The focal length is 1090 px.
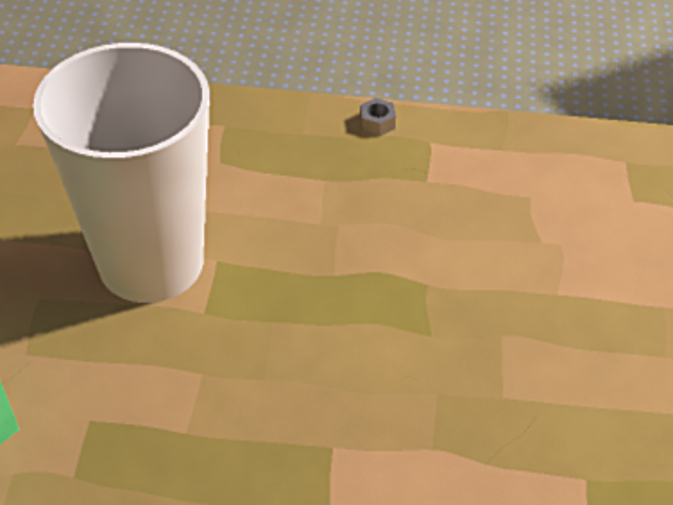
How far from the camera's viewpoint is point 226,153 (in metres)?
0.61

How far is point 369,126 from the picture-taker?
24.51 inches

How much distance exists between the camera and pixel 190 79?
0.50 metres

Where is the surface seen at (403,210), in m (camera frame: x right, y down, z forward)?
(0.036, -0.023, 0.587)

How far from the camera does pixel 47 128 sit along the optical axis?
1.522 ft

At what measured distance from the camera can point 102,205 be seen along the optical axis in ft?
1.57

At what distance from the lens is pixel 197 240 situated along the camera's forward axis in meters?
0.53

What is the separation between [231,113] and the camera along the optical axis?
0.64 m

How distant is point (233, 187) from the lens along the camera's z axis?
0.60m

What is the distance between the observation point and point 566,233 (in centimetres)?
57.8
